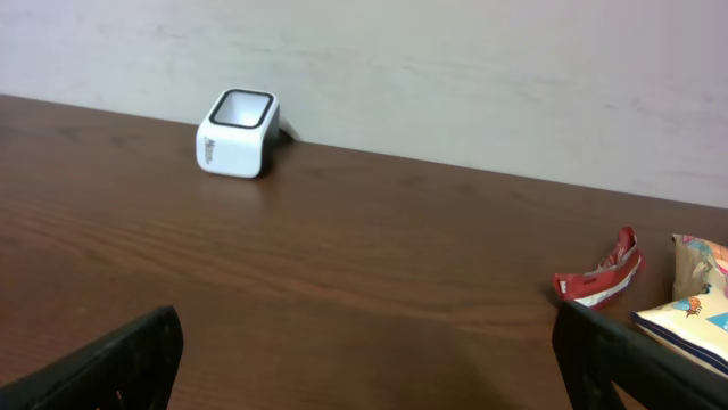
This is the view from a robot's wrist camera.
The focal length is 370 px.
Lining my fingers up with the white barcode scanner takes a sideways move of 15.8 centimetres left.
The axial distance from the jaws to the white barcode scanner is 39.6 centimetres.
